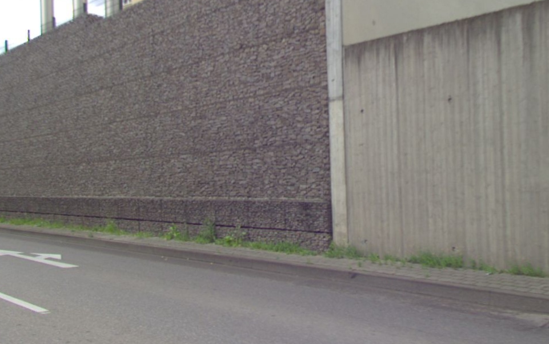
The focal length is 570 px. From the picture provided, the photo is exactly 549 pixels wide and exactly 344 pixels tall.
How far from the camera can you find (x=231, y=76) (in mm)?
11616

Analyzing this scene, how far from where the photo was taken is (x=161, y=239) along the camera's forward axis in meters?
12.7

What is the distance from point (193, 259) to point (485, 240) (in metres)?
5.16

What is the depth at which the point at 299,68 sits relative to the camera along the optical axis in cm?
1019

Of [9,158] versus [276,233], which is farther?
[9,158]

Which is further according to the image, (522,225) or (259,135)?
(259,135)

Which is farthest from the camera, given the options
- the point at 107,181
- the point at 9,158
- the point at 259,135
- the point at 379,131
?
the point at 9,158

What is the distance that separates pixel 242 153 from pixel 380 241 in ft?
12.3

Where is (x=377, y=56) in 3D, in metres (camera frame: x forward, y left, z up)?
(8.41, -1.52, 1.66)

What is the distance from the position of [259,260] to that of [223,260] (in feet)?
2.76

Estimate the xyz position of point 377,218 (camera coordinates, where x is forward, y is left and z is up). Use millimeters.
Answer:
(8524, -1549, -687)

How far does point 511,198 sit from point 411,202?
1.45 metres

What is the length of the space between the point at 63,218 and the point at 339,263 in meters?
11.0

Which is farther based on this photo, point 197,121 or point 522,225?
point 197,121

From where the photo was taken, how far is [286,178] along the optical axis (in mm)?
10218

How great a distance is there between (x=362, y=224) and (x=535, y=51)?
3.43 metres

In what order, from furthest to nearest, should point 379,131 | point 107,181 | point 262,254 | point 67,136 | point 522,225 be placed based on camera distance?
point 67,136, point 107,181, point 262,254, point 379,131, point 522,225

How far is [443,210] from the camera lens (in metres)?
7.68

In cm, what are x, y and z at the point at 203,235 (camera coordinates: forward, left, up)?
(1141, 143, -123)

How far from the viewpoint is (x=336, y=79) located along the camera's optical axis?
9.01m

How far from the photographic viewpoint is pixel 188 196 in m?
12.4

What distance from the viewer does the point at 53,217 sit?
1718cm

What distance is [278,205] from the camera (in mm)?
9973
